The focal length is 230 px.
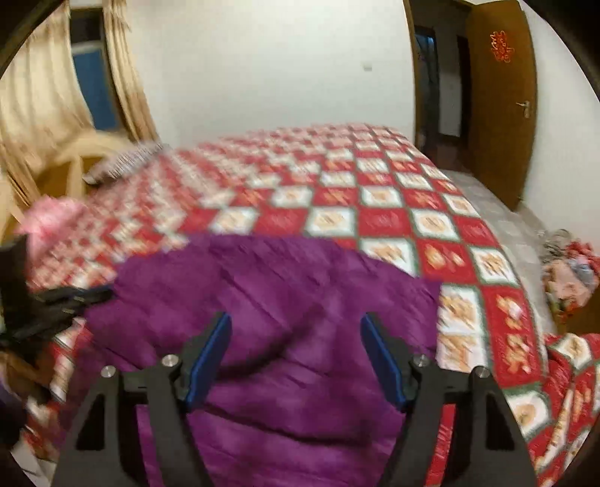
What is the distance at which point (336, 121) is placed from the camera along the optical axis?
1649 mm

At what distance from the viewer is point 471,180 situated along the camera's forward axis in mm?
1698

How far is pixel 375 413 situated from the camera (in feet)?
0.448

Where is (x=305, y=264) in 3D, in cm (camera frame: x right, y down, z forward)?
(1.3, 1.1, 28.6)

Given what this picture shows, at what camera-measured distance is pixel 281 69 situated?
1.386m

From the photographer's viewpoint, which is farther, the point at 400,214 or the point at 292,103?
the point at 292,103

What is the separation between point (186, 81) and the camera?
142.3cm

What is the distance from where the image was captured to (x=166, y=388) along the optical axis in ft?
0.197

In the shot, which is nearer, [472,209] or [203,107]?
[472,209]

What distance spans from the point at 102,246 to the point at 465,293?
0.783 metres

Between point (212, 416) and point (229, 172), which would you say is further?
point (229, 172)

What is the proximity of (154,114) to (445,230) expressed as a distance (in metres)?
2.186

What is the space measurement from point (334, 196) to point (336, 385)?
35.7cm

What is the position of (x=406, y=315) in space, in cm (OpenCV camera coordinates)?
(10.4, 5.6, 19.2)

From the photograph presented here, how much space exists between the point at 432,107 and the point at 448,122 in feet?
1.407

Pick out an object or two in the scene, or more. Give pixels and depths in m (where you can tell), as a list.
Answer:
- pink garment [48, 221]
- brown door [498, 97]
- striped pillow [123, 160]: 1.040 m

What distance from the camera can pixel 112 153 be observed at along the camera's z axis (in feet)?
3.756

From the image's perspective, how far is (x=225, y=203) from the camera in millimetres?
487
